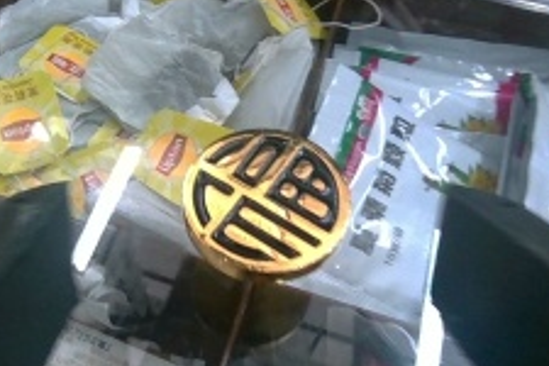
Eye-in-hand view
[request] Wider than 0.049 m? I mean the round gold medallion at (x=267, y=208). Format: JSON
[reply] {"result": false}
